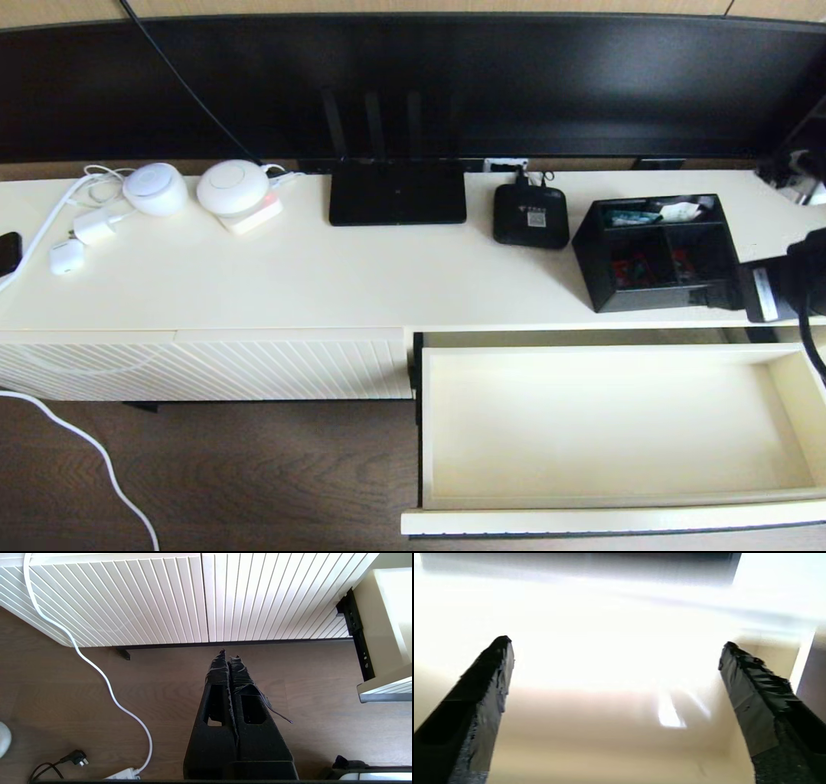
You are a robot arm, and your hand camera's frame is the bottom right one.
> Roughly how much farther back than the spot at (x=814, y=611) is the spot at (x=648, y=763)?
0.147 m
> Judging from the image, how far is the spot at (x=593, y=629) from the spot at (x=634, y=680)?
0.083 m
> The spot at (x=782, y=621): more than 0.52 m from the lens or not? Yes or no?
no
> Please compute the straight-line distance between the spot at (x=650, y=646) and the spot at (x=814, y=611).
0.171 m
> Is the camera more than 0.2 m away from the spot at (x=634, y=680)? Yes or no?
yes
